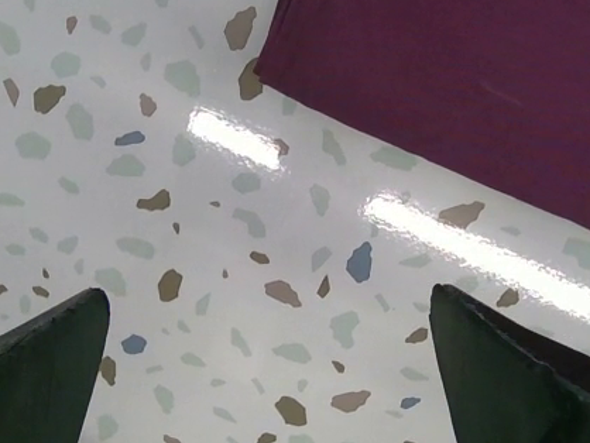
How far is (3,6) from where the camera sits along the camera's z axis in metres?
0.261

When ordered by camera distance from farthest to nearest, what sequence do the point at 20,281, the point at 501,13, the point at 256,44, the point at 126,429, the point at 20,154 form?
the point at 126,429, the point at 20,281, the point at 20,154, the point at 256,44, the point at 501,13

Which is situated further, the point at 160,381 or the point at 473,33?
the point at 160,381

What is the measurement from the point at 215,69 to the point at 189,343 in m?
0.148

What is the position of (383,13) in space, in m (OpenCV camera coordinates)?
(0.038, -0.089, 0.232)

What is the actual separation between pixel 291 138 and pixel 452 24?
0.284ft

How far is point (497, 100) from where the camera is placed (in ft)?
0.775

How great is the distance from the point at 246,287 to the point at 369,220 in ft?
0.242

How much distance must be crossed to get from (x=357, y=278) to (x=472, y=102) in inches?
3.95

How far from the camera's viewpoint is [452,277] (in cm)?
26.7

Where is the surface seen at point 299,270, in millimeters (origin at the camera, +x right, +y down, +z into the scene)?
(3, 24, 279)

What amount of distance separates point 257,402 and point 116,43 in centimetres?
20.3

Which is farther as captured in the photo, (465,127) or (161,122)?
(161,122)

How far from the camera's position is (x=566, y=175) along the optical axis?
242 mm

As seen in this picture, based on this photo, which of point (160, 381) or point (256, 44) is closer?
point (256, 44)

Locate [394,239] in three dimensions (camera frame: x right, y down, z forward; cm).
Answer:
(4.8, 0.8, 26.6)

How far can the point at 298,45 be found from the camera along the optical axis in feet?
0.797

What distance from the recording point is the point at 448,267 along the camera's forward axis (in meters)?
0.265

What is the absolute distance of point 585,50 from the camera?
0.224 m

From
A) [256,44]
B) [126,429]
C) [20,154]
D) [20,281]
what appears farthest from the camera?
[126,429]

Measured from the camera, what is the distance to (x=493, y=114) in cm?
23.8

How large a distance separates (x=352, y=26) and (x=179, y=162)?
105 mm

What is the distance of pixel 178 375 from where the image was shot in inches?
12.35
